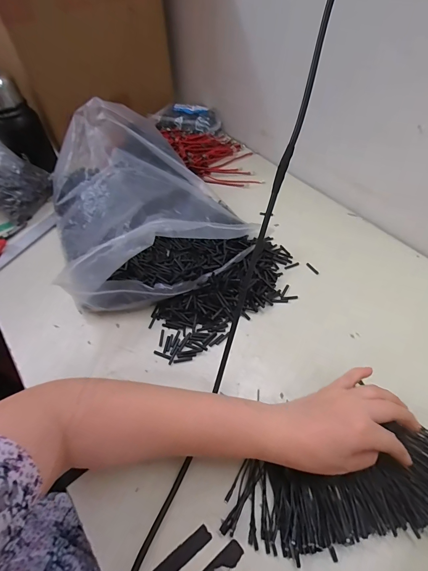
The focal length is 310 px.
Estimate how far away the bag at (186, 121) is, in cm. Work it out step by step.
Endpoints: (151, 116), (221, 122)
Real span: about 16.7 cm
Span in pixels = sqrt((221 - 151)^2 + (122 - 116)^2) = 70 px
Distance = focal length * real span / span in pixels = 310 * 16.7 / 70 = 74.0 cm
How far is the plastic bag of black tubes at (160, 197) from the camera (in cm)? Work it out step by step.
Endpoints: (64, 137), (206, 280)
Real span: about 33.8 cm
Span in pixels = sqrt((206 - 64)^2 + (280 - 137)^2) = 202 px
Distance = focal length * real span / span in pixels = 310 * 33.8 / 202 = 51.9 cm
